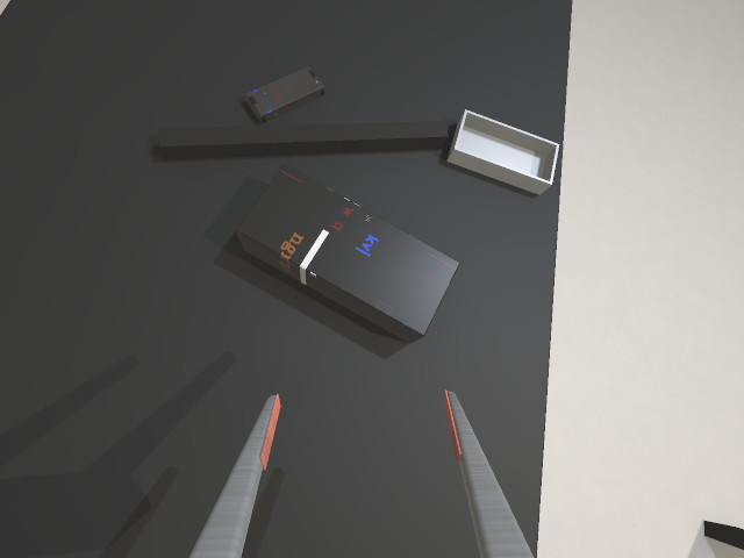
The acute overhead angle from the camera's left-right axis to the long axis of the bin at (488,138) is 17°.
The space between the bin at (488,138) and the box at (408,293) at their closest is 100 mm.
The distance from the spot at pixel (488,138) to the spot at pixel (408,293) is 186 mm.
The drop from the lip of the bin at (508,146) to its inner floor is 16 mm.
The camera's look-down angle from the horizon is 72°.
